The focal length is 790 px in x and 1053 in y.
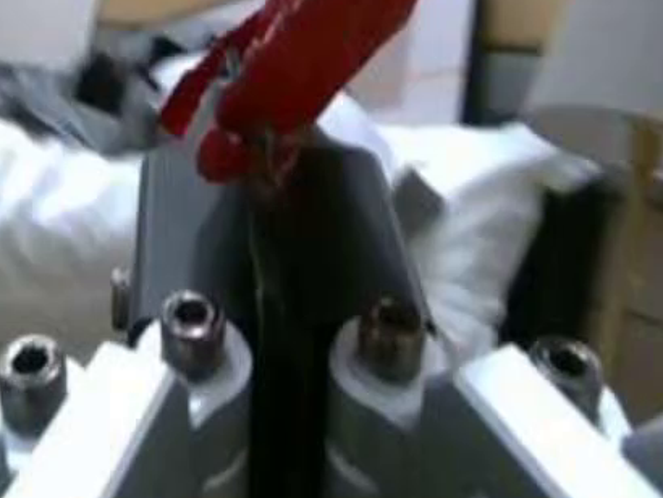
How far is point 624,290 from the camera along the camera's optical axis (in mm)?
1142

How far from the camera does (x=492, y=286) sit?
1.254 metres

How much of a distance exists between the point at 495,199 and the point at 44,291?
0.783 meters

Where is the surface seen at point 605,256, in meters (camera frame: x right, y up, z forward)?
(0.413, -0.004, 1.313)

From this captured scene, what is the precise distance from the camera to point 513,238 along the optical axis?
1.275 meters

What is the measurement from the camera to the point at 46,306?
666 mm

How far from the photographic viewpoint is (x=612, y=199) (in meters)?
1.307

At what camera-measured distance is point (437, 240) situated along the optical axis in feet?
4.027

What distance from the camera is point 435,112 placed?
4.889 ft

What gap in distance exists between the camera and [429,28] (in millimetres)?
1538

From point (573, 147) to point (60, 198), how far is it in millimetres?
850

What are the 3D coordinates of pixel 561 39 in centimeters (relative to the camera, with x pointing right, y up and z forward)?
(30.3, 21.3, 111.0)

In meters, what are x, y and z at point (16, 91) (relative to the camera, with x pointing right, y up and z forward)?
(-0.313, 0.117, 0.742)

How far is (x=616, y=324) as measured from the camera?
1.144 meters
